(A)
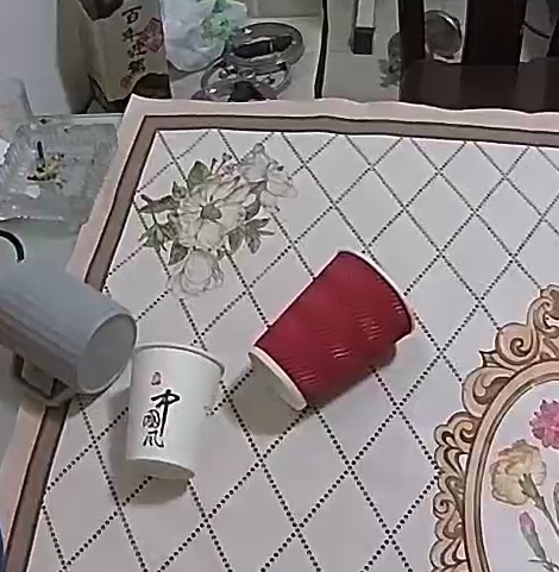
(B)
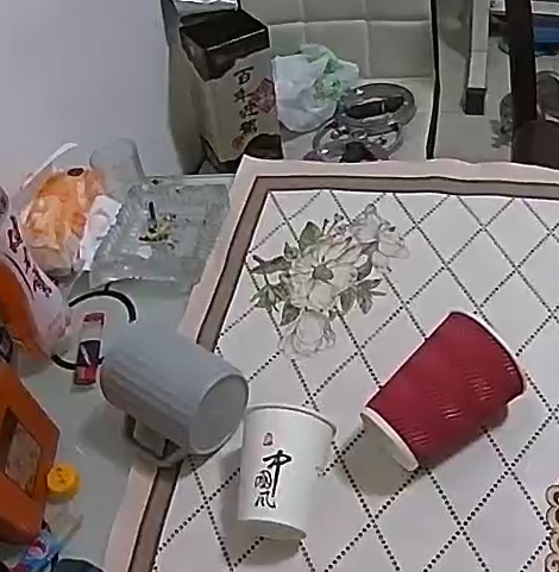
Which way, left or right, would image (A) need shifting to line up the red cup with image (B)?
right
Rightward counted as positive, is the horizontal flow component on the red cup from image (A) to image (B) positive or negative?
positive
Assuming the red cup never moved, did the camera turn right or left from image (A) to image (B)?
left
